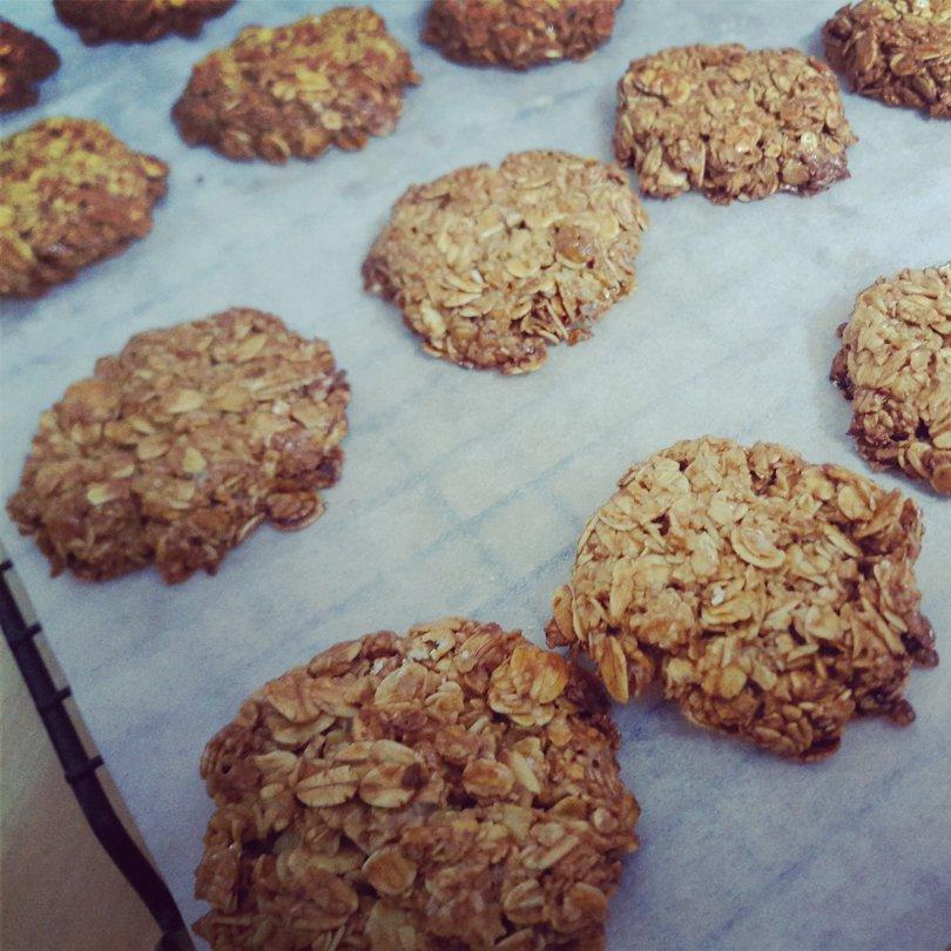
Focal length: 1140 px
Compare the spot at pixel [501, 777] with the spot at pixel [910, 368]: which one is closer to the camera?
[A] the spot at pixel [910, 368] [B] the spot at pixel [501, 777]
[B] the spot at pixel [501, 777]
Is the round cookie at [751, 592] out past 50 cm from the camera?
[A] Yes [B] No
[B] No
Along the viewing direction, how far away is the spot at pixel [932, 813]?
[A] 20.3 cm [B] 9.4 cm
[A] 20.3 cm
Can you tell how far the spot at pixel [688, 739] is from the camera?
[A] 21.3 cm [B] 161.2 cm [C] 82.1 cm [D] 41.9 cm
[A] 21.3 cm
